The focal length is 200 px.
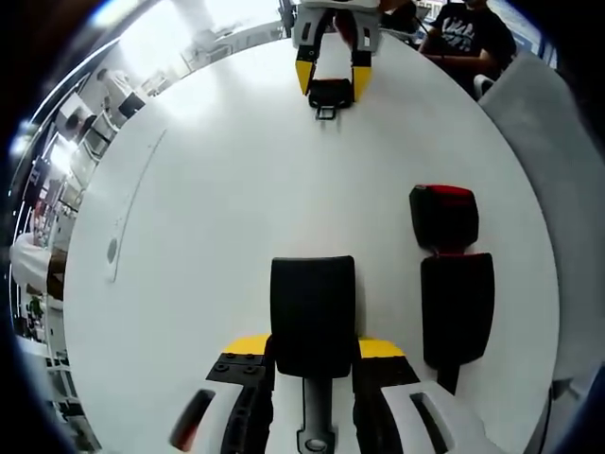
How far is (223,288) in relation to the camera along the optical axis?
0.15m

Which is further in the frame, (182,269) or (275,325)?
(182,269)

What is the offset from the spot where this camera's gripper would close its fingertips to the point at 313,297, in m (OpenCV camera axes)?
(-0.003, -0.028, -0.008)

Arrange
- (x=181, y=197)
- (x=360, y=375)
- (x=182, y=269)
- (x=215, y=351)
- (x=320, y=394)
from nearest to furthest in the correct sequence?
(x=360, y=375) → (x=320, y=394) → (x=215, y=351) → (x=182, y=269) → (x=181, y=197)

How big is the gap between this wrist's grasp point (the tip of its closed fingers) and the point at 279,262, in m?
0.05

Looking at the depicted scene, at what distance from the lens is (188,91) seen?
32.1 cm

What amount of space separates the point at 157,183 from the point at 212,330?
21.4 centimetres

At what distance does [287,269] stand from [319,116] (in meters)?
0.17

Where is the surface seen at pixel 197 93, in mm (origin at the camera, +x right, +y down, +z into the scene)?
(-254, -328, 297)

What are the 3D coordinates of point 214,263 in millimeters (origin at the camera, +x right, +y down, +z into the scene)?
(-82, 18, 154)

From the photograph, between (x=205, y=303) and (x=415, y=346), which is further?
(x=205, y=303)

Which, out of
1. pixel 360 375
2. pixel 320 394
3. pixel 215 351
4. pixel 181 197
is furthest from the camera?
pixel 181 197

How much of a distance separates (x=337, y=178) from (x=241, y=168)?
9.6 centimetres

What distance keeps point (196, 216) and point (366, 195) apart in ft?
0.52

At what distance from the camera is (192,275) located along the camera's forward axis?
153 millimetres

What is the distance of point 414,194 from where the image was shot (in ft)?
0.42

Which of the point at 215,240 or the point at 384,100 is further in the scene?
the point at 384,100

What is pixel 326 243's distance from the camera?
14.5 cm

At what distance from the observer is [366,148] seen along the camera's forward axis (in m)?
0.17

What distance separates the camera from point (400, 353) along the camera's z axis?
75 mm

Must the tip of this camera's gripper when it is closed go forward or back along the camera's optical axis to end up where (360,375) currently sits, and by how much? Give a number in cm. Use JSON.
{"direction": "back", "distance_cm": 5.2}

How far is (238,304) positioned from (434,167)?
20.6cm

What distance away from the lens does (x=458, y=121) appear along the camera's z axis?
0.17 m

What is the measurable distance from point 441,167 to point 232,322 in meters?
0.23

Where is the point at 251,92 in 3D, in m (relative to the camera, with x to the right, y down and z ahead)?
(-0.094, -0.235, 0.241)

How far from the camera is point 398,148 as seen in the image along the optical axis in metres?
0.16

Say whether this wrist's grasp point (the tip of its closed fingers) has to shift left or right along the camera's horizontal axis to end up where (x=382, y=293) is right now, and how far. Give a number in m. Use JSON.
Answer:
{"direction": "right", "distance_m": 0.045}
